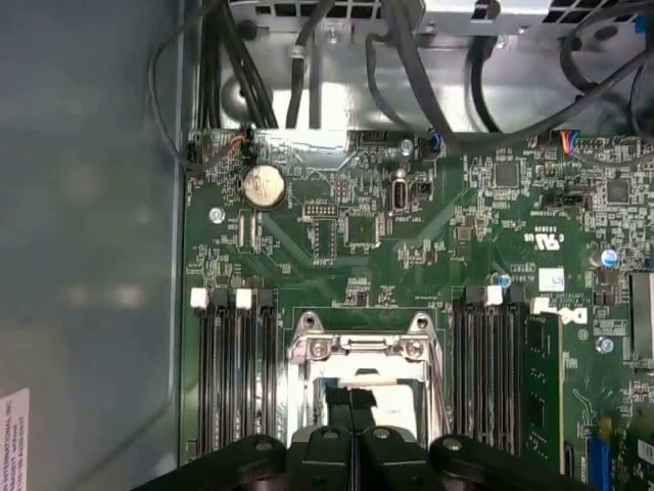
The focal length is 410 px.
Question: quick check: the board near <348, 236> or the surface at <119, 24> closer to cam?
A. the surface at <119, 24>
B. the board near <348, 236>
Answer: A.

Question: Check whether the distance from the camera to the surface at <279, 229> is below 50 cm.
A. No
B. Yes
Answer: B.

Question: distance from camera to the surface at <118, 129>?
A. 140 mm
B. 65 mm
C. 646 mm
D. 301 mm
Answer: A.

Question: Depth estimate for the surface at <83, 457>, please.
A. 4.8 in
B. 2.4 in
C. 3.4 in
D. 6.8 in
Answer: A.

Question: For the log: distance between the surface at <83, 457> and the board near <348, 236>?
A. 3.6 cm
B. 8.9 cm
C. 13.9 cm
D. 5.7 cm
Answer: C.

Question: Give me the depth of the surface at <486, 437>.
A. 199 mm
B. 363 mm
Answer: A.

